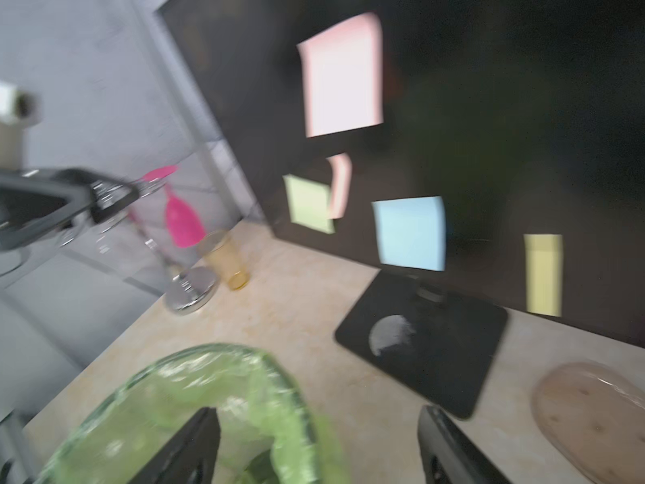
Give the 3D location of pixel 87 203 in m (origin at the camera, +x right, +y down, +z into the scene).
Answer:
(-0.232, -0.035, 0.267)

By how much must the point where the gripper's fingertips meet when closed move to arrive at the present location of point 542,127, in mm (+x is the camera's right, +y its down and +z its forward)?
(149, -126, 94)

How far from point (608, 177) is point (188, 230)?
0.698m

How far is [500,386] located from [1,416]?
98.7 centimetres

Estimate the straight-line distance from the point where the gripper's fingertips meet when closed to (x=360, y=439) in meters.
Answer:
0.381

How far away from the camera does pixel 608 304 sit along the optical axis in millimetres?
235

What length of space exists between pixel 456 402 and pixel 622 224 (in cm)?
30.0

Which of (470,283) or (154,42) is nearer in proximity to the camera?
(470,283)

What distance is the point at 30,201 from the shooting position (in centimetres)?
24.8

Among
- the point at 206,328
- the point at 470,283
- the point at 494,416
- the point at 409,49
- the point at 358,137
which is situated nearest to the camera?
the point at 409,49

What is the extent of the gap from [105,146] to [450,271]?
76.4 cm

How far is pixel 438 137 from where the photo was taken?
0.763 ft

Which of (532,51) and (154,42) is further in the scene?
(154,42)

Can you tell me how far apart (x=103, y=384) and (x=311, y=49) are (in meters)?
0.739

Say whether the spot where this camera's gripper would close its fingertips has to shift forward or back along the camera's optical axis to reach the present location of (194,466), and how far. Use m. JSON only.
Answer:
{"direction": "back", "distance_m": 0.020}

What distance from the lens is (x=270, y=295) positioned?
2.101 ft

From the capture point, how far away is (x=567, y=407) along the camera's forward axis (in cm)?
35.6

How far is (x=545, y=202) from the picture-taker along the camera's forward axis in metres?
0.215

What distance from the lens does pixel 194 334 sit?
2.025 feet

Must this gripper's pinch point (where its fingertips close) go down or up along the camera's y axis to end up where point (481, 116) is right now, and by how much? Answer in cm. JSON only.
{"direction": "up", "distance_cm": 14.0}

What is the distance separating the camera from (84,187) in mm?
267

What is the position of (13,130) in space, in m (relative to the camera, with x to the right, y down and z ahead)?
(-0.284, -0.095, 0.251)

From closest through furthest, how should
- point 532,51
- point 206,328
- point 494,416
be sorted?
1. point 532,51
2. point 494,416
3. point 206,328

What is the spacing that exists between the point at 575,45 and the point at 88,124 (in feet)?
2.648

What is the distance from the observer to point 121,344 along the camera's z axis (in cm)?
65.6

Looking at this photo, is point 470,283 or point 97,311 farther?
point 97,311

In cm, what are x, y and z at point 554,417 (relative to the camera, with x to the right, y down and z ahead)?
(30.9, 21.7, 35.4)
